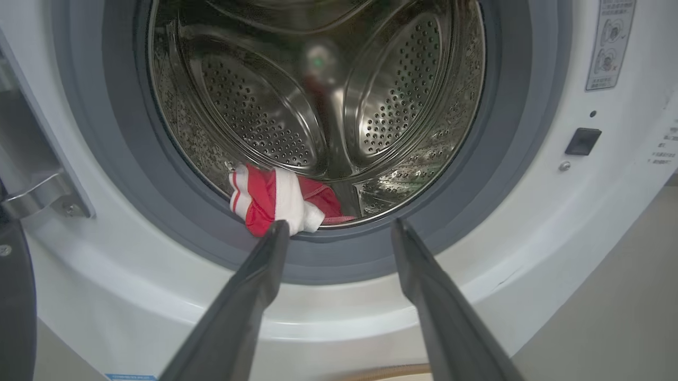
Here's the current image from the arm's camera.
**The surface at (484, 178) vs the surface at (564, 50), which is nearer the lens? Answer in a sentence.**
Between the surface at (484, 178) and the surface at (564, 50), the one more in the foreground is the surface at (564, 50).

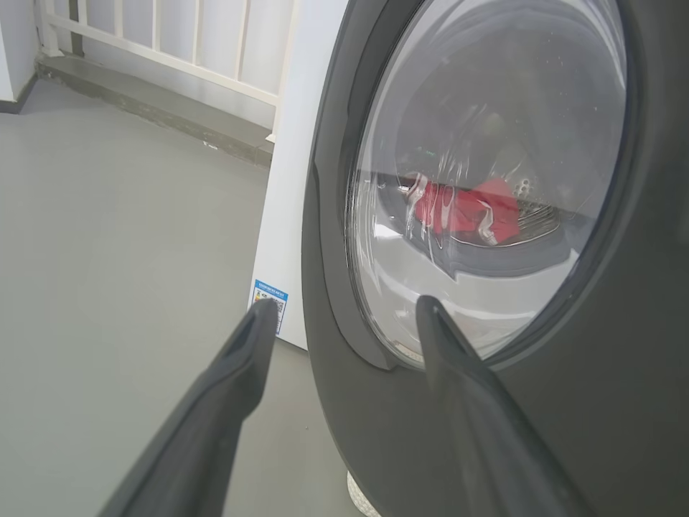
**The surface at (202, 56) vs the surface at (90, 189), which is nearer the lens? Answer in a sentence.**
Between the surface at (202, 56) and the surface at (90, 189), the one more in the foreground is the surface at (90, 189).

